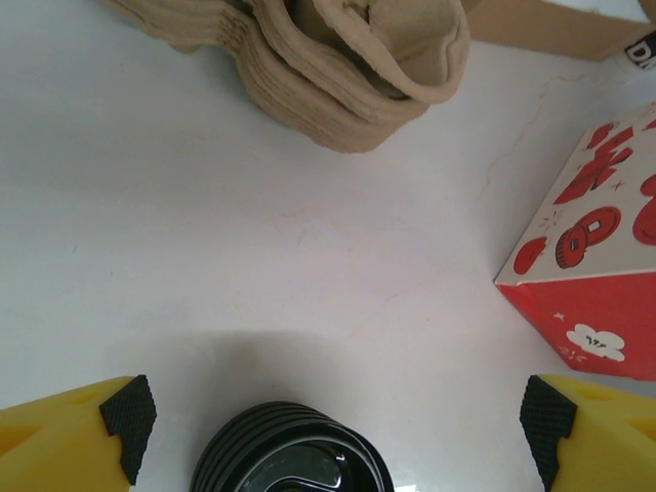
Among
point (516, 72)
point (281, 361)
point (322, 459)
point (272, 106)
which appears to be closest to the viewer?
point (322, 459)

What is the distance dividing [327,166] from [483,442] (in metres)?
0.23

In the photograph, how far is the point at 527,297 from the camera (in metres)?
0.30

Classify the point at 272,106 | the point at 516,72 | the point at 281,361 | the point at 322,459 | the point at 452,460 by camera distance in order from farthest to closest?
1. the point at 516,72
2. the point at 452,460
3. the point at 281,361
4. the point at 272,106
5. the point at 322,459

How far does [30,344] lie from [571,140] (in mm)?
453

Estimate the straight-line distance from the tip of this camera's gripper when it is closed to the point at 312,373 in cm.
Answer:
16.7

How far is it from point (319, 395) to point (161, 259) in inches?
4.98

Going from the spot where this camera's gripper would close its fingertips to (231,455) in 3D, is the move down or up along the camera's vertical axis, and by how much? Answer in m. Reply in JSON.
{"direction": "down", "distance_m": 0.059}

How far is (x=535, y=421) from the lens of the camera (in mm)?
89

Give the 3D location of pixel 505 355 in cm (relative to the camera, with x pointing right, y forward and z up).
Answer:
(13.8, 31.3, -8.6)

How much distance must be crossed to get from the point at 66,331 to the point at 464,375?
0.847 ft

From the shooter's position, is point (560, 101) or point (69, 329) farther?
point (560, 101)

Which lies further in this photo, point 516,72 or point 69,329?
point 516,72

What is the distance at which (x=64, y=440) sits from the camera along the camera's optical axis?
0.216ft

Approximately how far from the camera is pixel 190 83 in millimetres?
256

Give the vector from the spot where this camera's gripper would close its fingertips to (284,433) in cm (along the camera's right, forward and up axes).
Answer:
(-2.1, 8.7, -5.0)

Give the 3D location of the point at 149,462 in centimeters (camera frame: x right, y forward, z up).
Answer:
(-9.6, 21.3, -11.6)

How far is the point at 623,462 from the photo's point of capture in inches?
2.47

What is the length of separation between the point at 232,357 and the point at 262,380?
0.02 metres

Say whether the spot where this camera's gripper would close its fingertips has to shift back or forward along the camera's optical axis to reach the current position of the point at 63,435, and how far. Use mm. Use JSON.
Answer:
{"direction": "back", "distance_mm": 27}

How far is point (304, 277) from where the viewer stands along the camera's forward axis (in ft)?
0.86

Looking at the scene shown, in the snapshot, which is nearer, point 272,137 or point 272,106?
point 272,106

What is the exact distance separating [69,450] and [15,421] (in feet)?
0.04

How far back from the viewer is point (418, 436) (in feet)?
0.90

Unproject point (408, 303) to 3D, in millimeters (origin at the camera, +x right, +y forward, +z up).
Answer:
(57, 288, -42)

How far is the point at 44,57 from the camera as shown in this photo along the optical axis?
0.23 meters

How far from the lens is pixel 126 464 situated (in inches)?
3.32
